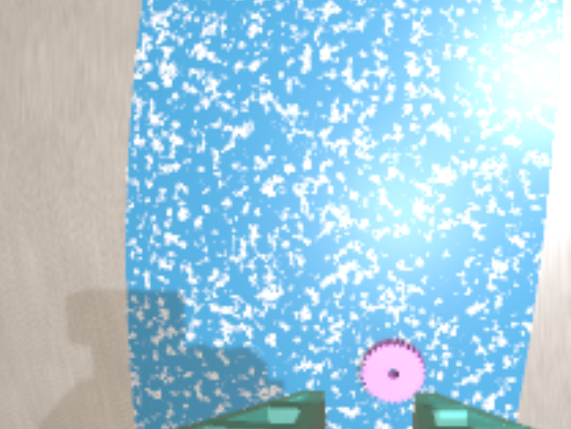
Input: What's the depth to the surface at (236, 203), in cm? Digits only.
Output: 36.8
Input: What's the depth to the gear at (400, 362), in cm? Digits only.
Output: 34.5
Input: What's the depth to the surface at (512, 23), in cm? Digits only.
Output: 32.0
